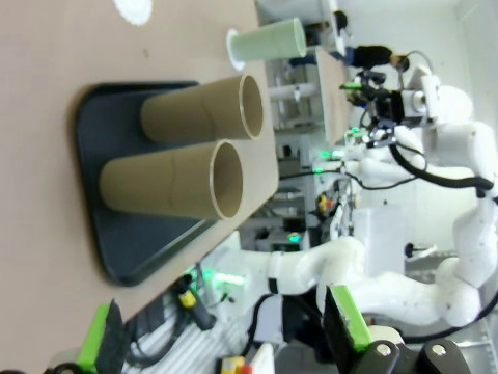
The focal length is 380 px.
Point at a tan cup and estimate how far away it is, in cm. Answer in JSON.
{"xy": [223, 108], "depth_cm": 45.1}
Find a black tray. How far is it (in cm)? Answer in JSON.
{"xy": [136, 243], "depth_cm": 50.5}
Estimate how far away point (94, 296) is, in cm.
43.0
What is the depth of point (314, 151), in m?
2.425
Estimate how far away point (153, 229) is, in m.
0.542
